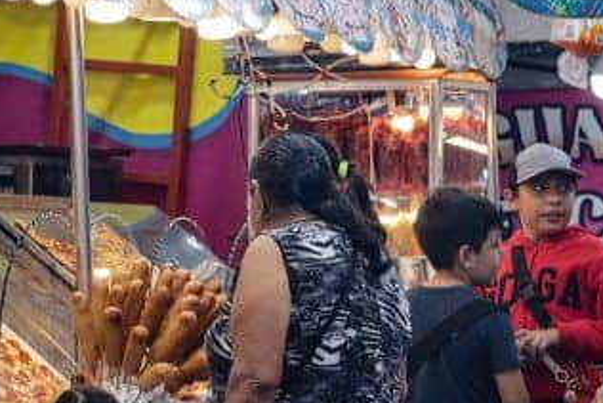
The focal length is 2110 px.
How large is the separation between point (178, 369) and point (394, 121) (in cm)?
402

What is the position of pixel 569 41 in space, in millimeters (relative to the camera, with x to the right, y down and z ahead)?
(1327, -793, 10471)

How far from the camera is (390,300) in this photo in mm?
5477

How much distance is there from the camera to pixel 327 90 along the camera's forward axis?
10573 millimetres

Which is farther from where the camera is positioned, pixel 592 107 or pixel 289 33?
pixel 592 107

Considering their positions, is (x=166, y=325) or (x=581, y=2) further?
(x=581, y=2)

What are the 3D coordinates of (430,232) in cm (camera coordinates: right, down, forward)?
(40, 10, 663)

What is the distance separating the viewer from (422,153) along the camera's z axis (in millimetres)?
10543

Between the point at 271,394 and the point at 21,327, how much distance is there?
2087 mm

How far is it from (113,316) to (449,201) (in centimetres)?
113

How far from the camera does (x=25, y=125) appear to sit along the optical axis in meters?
11.0

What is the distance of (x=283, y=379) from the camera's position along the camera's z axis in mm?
5264

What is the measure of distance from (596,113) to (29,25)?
11.8 ft

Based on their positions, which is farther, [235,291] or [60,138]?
[60,138]

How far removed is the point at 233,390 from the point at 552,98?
7.61 m

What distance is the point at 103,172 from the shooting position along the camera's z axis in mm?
9761

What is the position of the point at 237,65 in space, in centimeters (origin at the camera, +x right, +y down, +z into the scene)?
(-32, -68, 1068)

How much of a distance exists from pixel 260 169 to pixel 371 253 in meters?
0.36

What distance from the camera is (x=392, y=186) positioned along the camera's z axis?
10.6m

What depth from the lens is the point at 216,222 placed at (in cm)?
1118

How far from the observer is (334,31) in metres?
8.53

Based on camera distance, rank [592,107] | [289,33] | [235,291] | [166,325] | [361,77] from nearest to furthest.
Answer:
[235,291], [166,325], [289,33], [361,77], [592,107]

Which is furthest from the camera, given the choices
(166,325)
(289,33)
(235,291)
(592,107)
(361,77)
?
(592,107)
